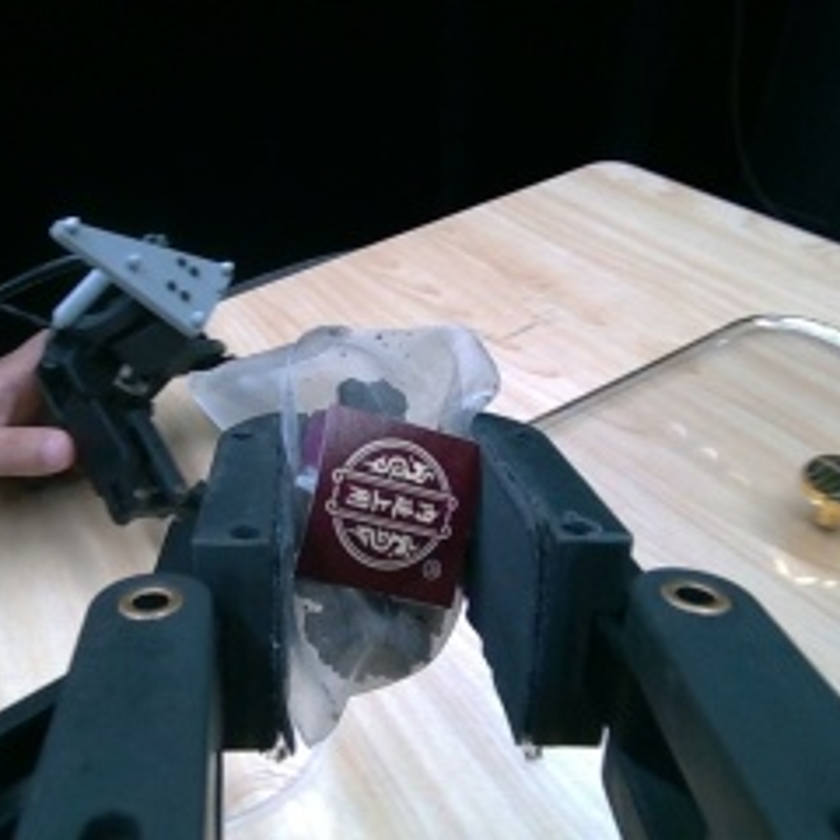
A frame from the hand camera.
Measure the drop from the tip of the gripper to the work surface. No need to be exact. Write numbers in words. Twenty centimetres
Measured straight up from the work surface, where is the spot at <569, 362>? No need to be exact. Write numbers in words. Zero centimetres
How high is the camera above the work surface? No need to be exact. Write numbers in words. Twenty-eight centimetres
